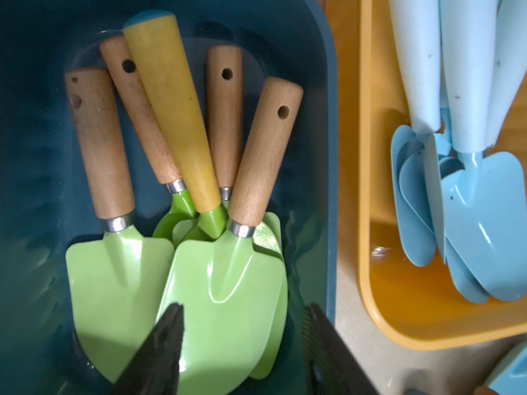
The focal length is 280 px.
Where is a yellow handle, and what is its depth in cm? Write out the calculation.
Pixel: (152, 33)
Opposite edges: (156, 119), (199, 103)
Size in the image = sqrt((199 - 156)**2 + (119 - 103)**2) = 46 px
Actual size ~ 2.2 cm
Distance from the camera = focal length * actual size / size in the image = 280 * 2.2 / 46 = 13.4 cm
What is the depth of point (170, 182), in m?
0.163
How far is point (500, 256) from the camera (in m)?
0.189
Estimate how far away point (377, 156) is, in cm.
20.7
